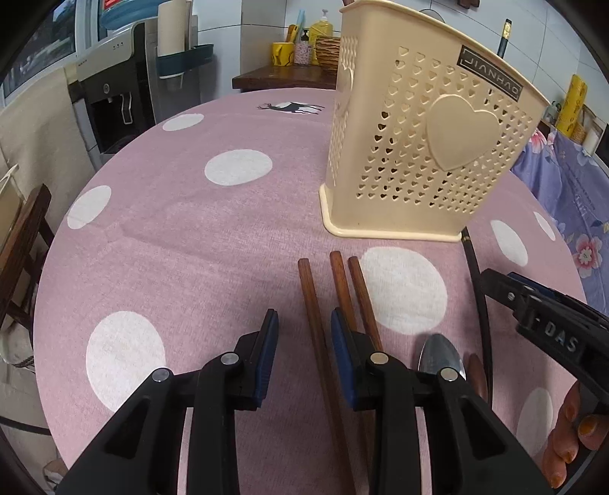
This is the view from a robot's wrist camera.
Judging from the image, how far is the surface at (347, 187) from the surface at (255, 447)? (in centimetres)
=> That's roughly 15.6 cm.
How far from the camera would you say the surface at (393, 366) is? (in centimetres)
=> Approximately 6.8 cm.
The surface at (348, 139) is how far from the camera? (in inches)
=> I'd estimate 4.5 in.
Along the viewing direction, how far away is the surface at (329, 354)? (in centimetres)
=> 11.9 cm from the camera.
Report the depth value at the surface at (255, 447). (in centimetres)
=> It's about 8.5 cm away.
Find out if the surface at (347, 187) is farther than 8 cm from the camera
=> yes
